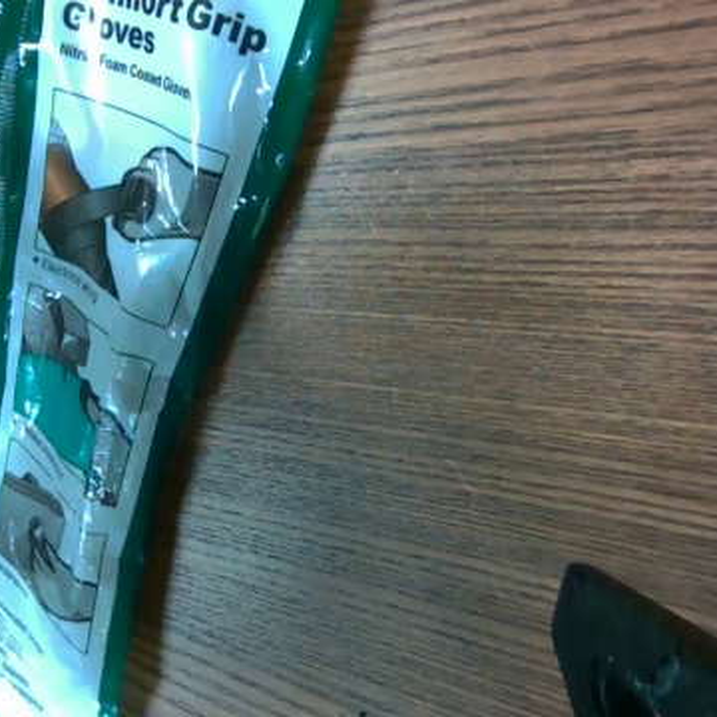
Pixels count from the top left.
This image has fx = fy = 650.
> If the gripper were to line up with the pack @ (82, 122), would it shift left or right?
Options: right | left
left
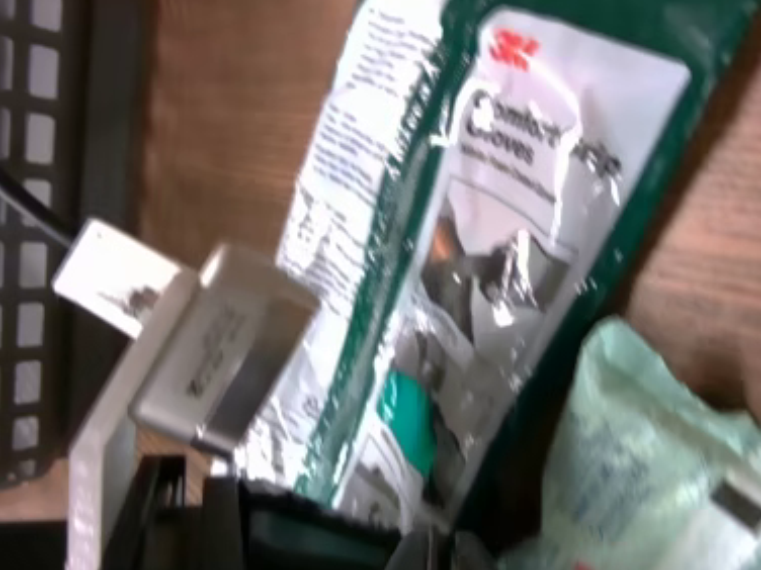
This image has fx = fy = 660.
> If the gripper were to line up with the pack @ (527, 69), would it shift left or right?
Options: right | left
right
